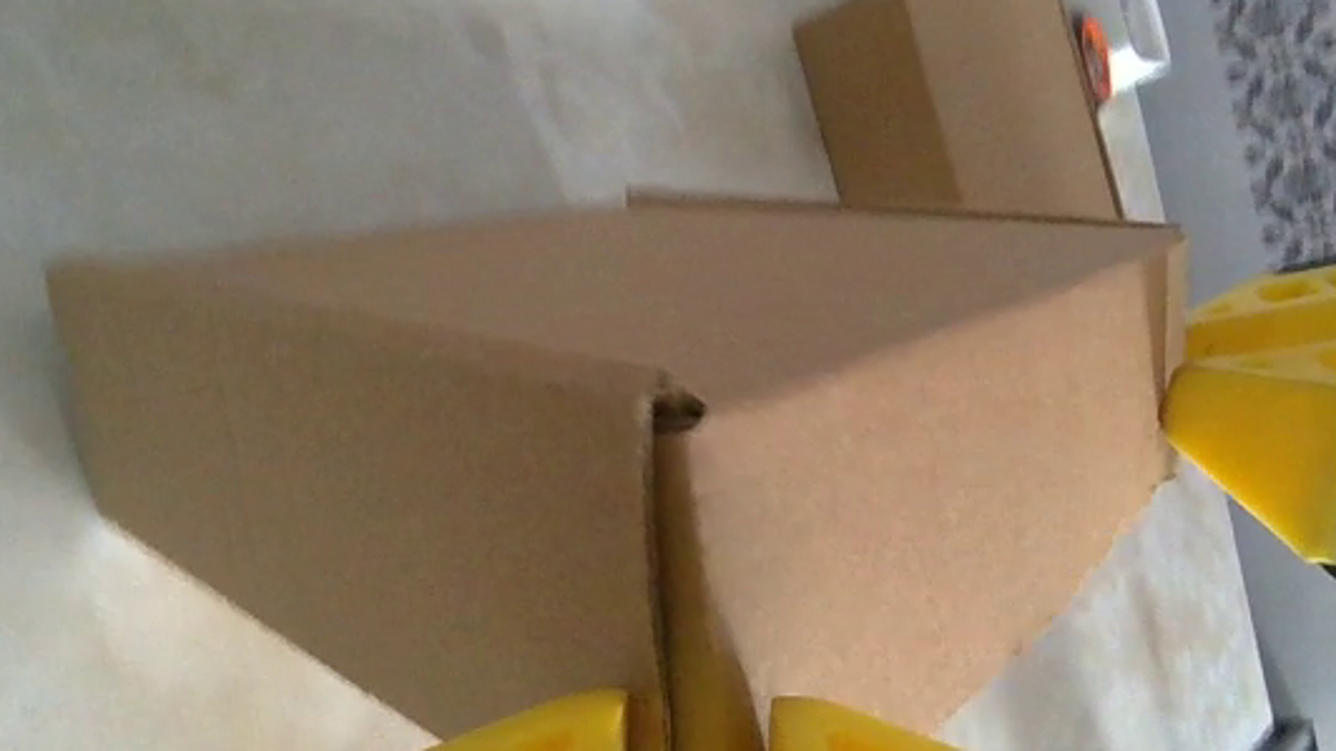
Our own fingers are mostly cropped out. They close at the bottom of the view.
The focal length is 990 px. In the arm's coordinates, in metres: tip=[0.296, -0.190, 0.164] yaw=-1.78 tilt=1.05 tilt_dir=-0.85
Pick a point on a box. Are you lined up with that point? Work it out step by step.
Box: pixel (706, 460)
Where the gripper would land if it went straight down: (702, 743)
Error right in the picture ~ -0.011 m
Error up in the picture ~ 0.024 m
Picture right, in the arm's axes = (cos(yaw), sin(yaw)) = (cos(-1.78), sin(-1.78)) = (-0.208, -0.978)
Picture up, in the arm's axes = (-sin(yaw), cos(yaw)) = (0.978, -0.208)
Move = error right * picture right + error up * picture up = -0.011 * (-0.208, -0.978) + 0.024 * (0.978, -0.208) = (0.026, 0.006) m
Target = tip + move = (0.296, -0.190) + (0.026, 0.006) = (0.322, -0.184) m
Distance to move = sqrt(0.026**2 + 0.006**2) = 0.027 m
Lined up (within 0.02 m)? 0.027 >= 0.02, so no
